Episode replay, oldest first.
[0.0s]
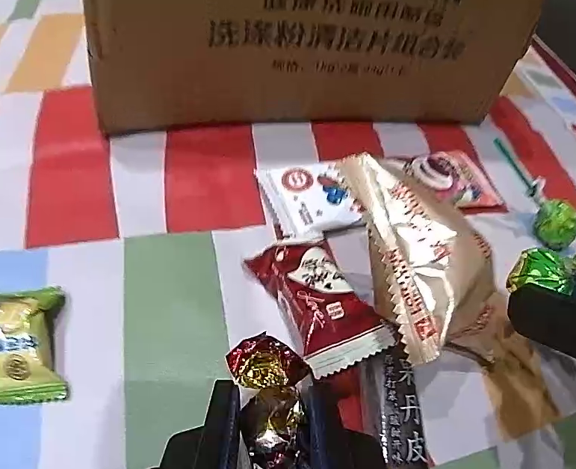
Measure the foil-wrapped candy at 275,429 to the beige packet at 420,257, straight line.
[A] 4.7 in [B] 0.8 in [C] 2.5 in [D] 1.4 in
C
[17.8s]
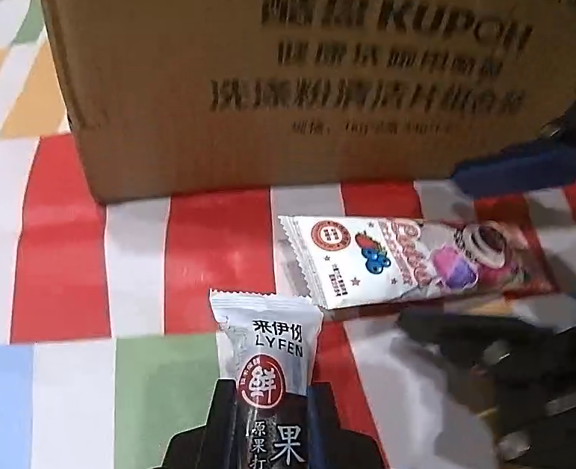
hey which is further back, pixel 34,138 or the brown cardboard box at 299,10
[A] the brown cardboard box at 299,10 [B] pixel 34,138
B
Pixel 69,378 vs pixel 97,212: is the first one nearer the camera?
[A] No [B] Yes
B
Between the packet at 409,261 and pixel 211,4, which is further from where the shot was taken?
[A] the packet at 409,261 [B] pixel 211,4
A
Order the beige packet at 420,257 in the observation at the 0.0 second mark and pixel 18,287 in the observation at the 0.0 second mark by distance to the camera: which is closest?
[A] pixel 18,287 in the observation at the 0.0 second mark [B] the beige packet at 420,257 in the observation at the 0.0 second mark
B
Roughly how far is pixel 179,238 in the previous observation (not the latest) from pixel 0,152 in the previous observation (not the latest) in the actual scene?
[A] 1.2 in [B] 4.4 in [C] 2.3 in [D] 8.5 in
B
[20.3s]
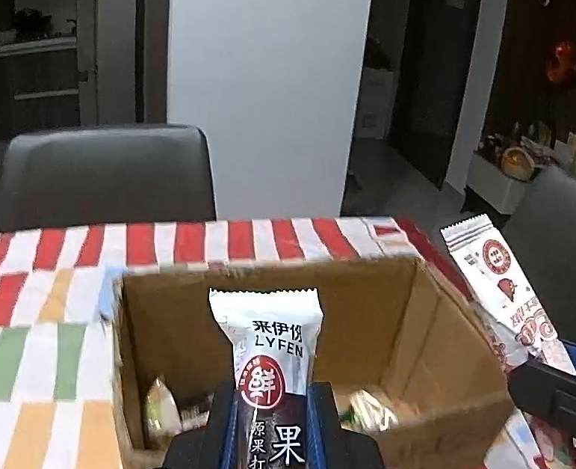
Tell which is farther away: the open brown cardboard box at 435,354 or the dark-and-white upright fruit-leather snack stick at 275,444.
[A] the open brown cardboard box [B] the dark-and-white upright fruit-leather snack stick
A
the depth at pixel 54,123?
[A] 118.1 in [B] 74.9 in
A
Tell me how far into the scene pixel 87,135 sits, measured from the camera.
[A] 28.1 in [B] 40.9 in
A
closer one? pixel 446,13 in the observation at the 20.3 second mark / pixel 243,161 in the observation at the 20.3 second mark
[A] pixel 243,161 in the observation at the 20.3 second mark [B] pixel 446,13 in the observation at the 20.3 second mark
A
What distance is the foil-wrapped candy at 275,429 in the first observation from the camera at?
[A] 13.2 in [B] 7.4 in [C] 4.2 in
C
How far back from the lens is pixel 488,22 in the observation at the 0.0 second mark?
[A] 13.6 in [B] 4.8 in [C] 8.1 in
C
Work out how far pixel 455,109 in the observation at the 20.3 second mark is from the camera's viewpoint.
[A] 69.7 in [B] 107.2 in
B
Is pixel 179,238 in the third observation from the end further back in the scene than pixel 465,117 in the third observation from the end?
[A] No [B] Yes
A
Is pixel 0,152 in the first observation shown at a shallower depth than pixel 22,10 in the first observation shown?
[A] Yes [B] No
A
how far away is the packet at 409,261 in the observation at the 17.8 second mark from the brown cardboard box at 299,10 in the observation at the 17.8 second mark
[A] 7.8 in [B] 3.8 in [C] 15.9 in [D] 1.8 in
B
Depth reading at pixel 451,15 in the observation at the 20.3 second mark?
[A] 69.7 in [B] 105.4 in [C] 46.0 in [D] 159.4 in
B
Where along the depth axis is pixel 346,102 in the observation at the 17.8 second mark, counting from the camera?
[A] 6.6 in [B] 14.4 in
A
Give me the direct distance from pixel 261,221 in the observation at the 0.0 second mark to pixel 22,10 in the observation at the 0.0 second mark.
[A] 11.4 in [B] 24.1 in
A
